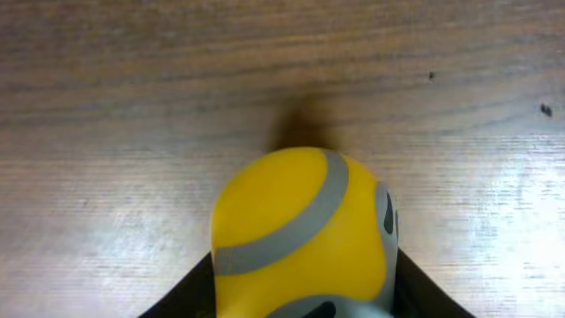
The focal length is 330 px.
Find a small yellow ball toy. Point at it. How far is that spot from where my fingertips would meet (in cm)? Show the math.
Where the fingertips would meet: at (305, 253), depth ≈ 9.5 cm
Small yellow ball toy: at (304, 217), depth ≈ 7.4 cm
Forward = object depth - fingertip depth = 7.4 - 9.5 = -2.1 cm
Right of the fingertips ≈ 0.0 cm
Down from the fingertips ≈ -1.6 cm
Distance = √(forward² + right² + down²) = √((-2.1)² + 0.0² + (-1.6)²) = 2.6 cm
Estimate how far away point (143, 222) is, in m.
0.13
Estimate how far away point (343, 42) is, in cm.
10.3
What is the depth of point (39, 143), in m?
0.12
